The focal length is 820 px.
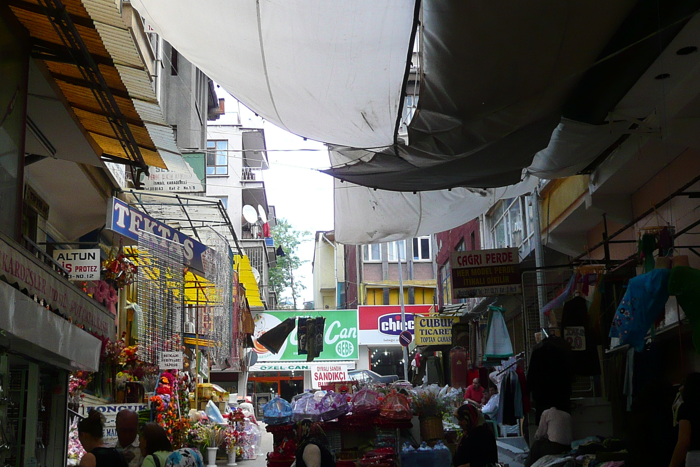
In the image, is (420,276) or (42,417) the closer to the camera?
(42,417)

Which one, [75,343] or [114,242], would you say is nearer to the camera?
[75,343]

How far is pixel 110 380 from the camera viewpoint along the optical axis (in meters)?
14.7

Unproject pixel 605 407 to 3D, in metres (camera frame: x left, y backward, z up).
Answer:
(-3.88, -12.47, -2.65)

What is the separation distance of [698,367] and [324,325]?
29618 mm

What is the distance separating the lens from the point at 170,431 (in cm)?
1556

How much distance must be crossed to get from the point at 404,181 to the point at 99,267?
518 centimetres

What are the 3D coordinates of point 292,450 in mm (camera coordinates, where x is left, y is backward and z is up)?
(770, -10937, -2921)

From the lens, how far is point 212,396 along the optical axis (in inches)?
1040

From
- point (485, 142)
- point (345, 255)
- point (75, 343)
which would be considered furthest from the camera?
point (345, 255)

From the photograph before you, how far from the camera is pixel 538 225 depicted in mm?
15614

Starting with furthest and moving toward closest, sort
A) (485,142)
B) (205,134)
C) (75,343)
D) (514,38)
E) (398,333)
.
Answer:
(398,333) → (205,134) → (75,343) → (485,142) → (514,38)

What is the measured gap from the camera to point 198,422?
2097 centimetres

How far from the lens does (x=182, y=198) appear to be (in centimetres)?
1954

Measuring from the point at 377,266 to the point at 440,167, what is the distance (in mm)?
36743

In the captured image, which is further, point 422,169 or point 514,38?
point 422,169

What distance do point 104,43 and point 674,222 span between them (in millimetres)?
7420

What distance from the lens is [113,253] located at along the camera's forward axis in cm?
1465

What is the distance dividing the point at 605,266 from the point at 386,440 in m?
3.96

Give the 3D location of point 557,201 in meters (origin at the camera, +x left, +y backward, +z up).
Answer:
(-3.72, -14.79, 0.57)

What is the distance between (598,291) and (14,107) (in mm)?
7398

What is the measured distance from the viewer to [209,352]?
26177mm

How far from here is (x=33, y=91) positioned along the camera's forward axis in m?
10.2
